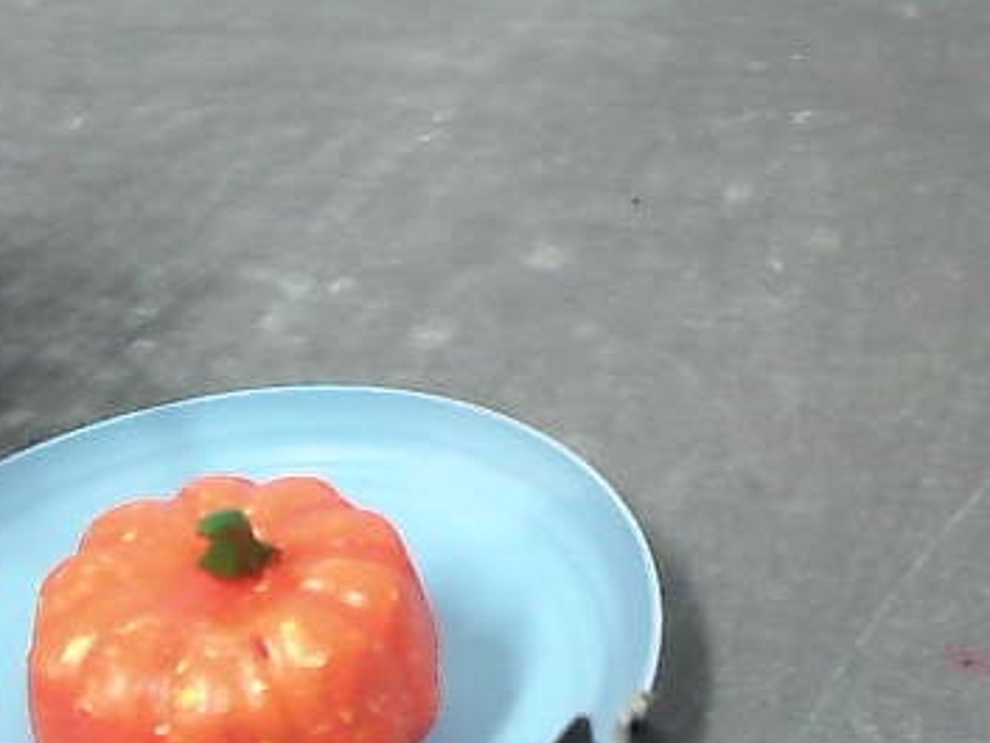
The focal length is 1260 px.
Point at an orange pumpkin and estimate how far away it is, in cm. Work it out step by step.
Position in the image: (234, 637)
Endpoints: (36, 732), (424, 603)
Size in pixels = √((424 − 36)² + (732 − 603)²) = 409 px
Actual size ≈ 7.5 cm
Distance from the camera = focal length × actual size / size in pixels = 1260 × 7.5 / 409 = 23.1 cm
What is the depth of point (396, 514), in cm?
33.7
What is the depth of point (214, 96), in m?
0.63
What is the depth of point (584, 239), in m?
0.47
